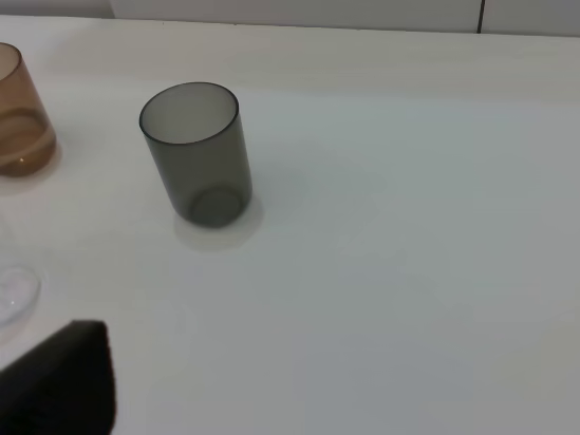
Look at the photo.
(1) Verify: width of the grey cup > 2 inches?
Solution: yes
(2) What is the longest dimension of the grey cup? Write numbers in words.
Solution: four inches
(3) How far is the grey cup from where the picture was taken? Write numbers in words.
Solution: seventeen inches
